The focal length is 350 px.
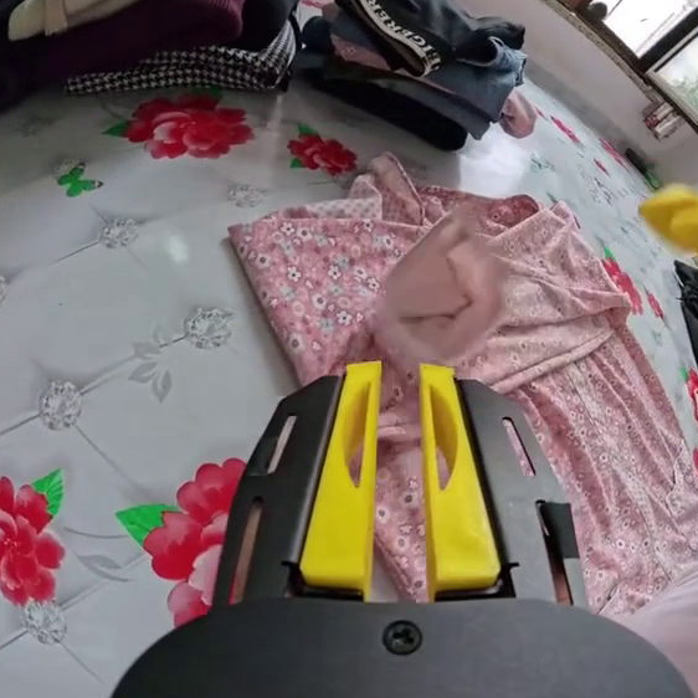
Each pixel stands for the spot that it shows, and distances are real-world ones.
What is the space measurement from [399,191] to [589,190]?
744mm

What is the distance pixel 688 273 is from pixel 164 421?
1.327 metres

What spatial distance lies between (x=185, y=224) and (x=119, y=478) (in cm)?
21.1

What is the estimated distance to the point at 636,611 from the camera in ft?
0.791

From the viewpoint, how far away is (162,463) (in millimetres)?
204

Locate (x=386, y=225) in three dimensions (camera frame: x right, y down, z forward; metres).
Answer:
(0.034, -0.118, 0.322)

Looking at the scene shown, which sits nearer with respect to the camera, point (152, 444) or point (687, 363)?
point (152, 444)

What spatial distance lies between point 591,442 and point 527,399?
109 mm

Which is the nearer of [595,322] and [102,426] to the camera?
[102,426]

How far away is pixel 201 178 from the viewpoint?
314 mm

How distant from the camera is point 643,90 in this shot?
111.3 cm

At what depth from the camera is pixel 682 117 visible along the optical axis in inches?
39.88

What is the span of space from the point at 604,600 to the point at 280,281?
0.428 m

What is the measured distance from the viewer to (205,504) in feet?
0.663

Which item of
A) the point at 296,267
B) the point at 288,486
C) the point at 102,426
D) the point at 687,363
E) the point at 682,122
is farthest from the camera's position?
the point at 682,122

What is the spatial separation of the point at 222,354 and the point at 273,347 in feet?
0.126

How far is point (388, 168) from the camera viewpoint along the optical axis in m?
0.349

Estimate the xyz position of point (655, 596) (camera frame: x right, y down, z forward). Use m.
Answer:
(0.374, 0.317, 0.254)

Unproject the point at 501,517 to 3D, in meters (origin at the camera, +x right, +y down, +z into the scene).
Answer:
(0.032, 0.037, 0.065)

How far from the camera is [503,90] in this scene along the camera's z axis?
1.124ft

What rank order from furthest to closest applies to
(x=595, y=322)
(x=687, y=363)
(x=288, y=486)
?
(x=687, y=363) > (x=595, y=322) > (x=288, y=486)

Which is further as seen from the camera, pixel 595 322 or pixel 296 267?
pixel 595 322

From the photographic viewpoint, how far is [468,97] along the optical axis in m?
0.359
